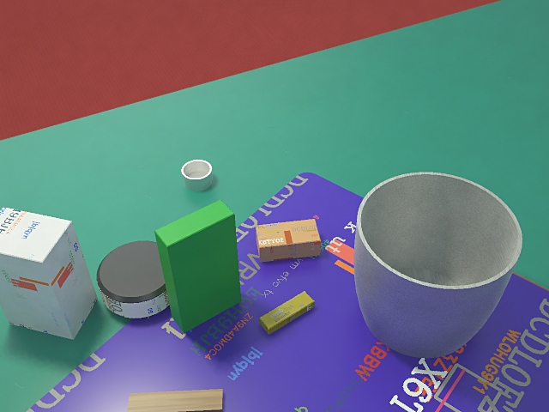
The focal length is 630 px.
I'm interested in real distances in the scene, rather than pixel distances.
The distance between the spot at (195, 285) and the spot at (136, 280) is 7.8 cm.
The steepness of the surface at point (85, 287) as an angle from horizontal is 90°.
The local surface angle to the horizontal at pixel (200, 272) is 90°.
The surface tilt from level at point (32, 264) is 89°.
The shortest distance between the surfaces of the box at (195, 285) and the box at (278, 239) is 4.8 cm.
